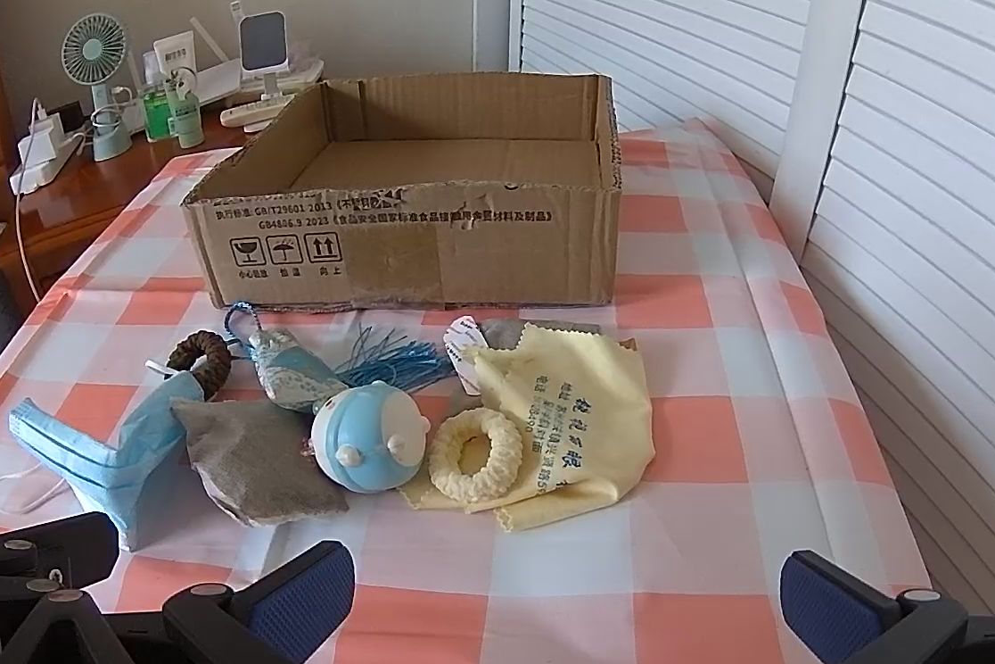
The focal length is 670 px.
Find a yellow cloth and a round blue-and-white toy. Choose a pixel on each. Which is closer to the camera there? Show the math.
Yellow cloth: at (574, 392), depth ≈ 32.3 cm
Round blue-and-white toy: at (371, 432), depth ≈ 26.0 cm
Depths: 26.0 < 32.3
Closer: round blue-and-white toy
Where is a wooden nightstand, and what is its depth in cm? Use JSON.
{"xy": [69, 211], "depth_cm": 62.4}
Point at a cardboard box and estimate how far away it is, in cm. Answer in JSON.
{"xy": [481, 186], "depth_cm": 33.1}
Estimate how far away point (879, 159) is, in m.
0.406
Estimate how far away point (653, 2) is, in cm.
65.8
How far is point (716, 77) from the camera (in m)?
0.601
